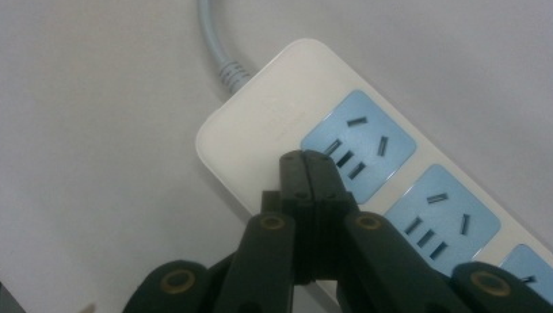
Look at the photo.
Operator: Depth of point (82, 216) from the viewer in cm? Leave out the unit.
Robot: 14.2
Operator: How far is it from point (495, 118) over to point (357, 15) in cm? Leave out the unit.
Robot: 8.6
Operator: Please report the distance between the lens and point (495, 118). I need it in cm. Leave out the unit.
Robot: 14.3
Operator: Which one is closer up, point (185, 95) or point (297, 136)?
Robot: point (297, 136)
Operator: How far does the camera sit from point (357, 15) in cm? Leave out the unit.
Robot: 15.1
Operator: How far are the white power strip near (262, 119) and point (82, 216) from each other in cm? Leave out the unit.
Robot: 10.1
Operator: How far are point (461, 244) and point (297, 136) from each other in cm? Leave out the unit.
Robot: 7.3
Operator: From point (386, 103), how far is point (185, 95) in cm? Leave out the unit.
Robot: 9.5
